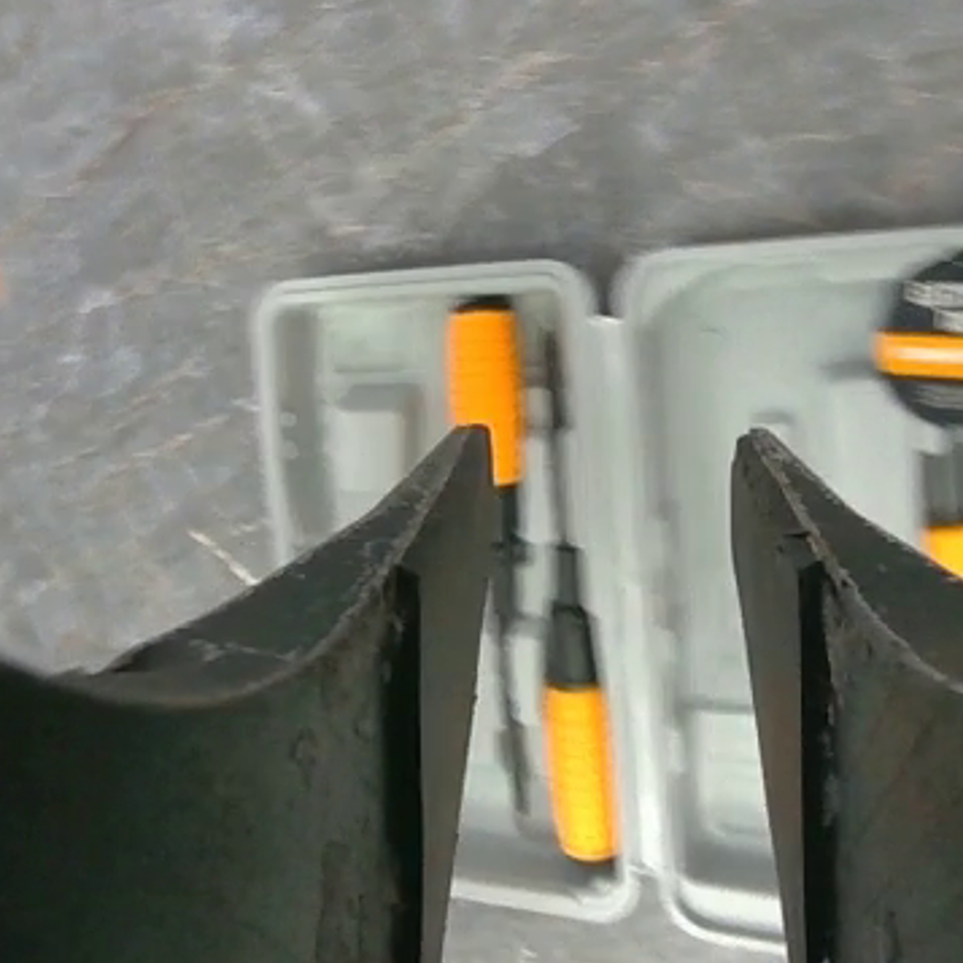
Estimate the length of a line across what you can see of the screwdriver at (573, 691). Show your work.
Real size ≈ 12.9 cm
Edges: (550, 438), (589, 865)
Apparent size = √((589 − 550)² + (865 − 438)²) = 429 px
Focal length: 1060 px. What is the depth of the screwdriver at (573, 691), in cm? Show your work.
Depth = focal length × real size ÷ apparent size = 1060 × 12.9 ÷ 429 = 31.9 cm
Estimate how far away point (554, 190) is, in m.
0.33
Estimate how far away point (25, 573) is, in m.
0.43
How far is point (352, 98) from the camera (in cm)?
35.3
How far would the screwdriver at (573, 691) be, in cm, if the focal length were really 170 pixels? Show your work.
Depth = focal length × real size ÷ apparent size = 170 × 12.9 ÷ 429 = 5.1 cm
